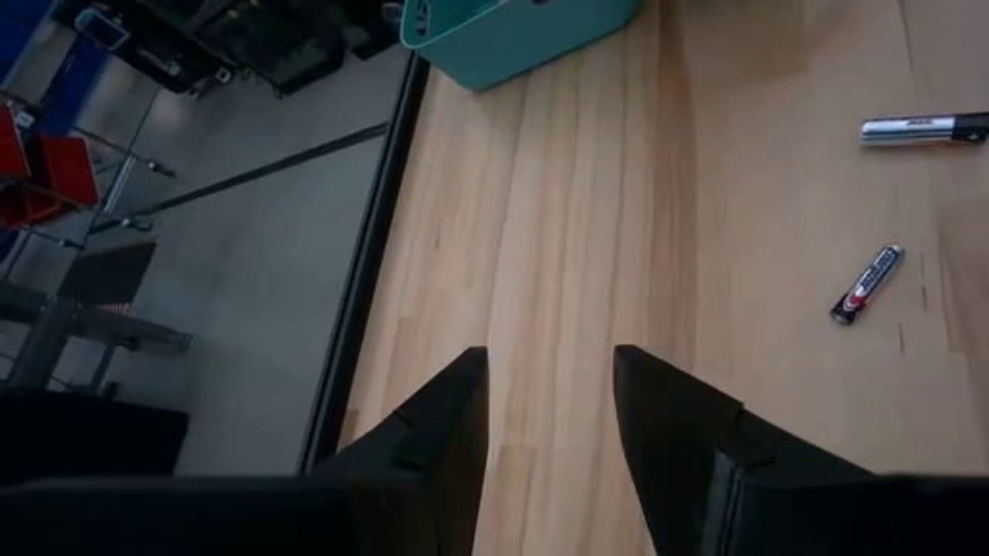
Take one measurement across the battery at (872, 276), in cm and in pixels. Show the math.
Real span ≈ 4.7 cm
Opposite edges: (837, 322), (897, 245)
Span in pixels = √((897 − 837)² + (322 − 245)²) = 98 px
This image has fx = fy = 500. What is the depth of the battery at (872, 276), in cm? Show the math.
Distance = focal length × real span / span in pixels = 500 × 4.7 / 98 = 24.0 cm
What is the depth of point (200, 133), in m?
3.331
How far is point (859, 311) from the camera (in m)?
0.237
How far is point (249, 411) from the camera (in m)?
1.883
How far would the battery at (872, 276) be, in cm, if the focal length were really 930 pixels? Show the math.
Distance = focal length × real span / span in pixels = 930 × 4.7 / 98 = 44.6 cm
